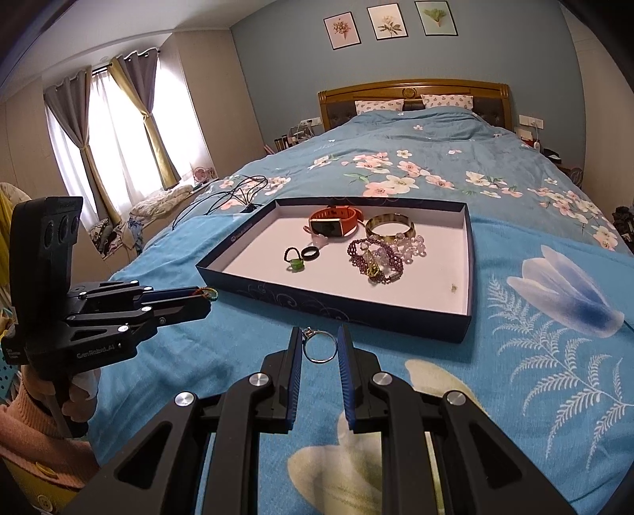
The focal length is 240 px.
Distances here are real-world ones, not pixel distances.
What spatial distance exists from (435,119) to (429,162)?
1.03 meters

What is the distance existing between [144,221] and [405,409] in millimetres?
2376

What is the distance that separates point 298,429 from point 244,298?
0.514 ft

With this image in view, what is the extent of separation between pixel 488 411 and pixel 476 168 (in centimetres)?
88.4

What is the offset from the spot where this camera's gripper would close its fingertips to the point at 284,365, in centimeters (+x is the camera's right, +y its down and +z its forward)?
(-1.4, -0.1, -4.0)

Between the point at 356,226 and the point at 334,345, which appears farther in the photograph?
the point at 356,226

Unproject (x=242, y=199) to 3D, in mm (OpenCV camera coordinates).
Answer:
(-294, -291, 884)

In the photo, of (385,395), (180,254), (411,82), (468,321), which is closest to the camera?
(385,395)

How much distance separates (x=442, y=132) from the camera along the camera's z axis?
1.19 metres

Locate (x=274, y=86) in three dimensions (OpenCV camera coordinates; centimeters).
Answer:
(-49.7, -211.6, 210.8)

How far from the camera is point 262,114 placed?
2431mm

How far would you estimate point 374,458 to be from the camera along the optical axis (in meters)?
0.11

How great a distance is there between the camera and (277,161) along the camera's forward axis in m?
1.20

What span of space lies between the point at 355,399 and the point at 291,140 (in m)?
2.69

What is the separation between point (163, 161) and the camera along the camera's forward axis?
1949 mm

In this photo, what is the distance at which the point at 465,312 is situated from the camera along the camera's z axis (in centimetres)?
17.4

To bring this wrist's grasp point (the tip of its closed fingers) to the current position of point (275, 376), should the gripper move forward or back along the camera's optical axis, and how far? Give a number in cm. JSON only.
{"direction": "back", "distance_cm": 4.5}

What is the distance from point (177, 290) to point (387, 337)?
17.2 centimetres

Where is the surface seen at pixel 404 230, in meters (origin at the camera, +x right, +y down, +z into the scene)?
(0.107, -0.055, 0.285)

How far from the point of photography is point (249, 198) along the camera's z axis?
88.0 cm

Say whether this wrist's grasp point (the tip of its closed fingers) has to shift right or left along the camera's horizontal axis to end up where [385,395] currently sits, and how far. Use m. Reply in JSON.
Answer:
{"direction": "right", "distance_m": 0.021}

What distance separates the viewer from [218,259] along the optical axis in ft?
1.01

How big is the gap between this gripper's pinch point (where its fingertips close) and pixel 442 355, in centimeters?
9.7

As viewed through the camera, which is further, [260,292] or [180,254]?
[180,254]

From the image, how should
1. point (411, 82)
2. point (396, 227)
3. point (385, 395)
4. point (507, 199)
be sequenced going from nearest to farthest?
point (385, 395), point (396, 227), point (507, 199), point (411, 82)

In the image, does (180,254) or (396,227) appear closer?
(396,227)

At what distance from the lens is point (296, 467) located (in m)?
0.12
